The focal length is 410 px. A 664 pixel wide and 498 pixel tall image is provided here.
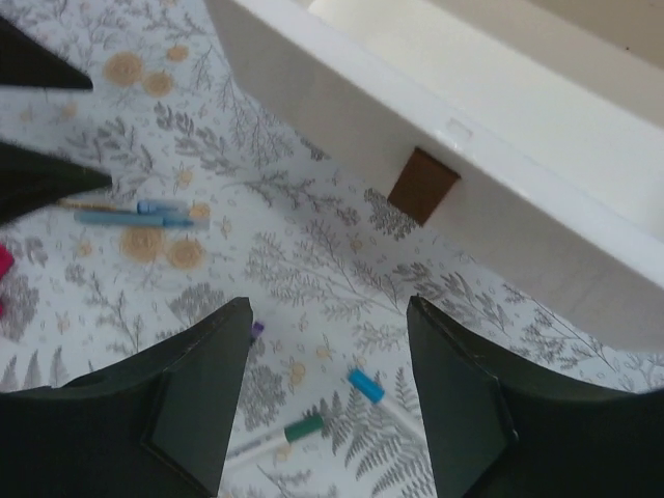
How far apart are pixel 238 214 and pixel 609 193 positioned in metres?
0.28

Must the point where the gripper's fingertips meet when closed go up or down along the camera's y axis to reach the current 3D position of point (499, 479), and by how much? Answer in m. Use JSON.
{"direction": "down", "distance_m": 0.020}

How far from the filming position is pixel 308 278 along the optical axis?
35.4 centimetres

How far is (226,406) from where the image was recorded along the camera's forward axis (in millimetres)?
116

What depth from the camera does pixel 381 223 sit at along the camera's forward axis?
366 mm

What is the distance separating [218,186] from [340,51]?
251 mm

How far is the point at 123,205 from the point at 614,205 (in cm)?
36.3

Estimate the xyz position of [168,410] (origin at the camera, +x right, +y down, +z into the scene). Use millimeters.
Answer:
(-31, 29, 76)

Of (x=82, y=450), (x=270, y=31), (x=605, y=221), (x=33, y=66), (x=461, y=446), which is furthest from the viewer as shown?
(x=33, y=66)

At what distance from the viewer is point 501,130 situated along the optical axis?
209 mm

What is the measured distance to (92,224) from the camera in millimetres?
364

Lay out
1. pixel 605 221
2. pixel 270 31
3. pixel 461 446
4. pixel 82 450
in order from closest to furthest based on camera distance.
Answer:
pixel 82 450 → pixel 461 446 → pixel 605 221 → pixel 270 31

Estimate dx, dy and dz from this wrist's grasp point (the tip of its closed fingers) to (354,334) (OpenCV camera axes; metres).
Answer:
(0.020, 0.049, 0.194)

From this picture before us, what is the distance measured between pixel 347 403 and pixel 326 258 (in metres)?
0.12

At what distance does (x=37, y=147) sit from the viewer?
0.38 meters

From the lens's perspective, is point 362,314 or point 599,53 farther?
point 362,314

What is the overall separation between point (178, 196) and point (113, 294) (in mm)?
102

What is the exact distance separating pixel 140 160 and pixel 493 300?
34.4cm

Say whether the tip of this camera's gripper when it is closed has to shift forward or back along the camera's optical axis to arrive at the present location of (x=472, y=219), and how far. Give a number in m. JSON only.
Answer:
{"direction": "forward", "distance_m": 0.019}

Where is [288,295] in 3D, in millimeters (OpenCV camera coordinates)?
(-37, 36, 351)

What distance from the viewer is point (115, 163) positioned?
37.9 centimetres

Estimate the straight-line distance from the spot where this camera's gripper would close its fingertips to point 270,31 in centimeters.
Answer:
10.5

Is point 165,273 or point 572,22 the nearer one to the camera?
point 572,22

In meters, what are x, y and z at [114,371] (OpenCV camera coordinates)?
(-0.043, 0.023, 0.080)

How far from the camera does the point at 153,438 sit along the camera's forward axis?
2.74 inches

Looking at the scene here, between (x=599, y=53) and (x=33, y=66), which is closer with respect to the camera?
(x=599, y=53)

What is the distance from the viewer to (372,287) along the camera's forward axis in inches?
13.87
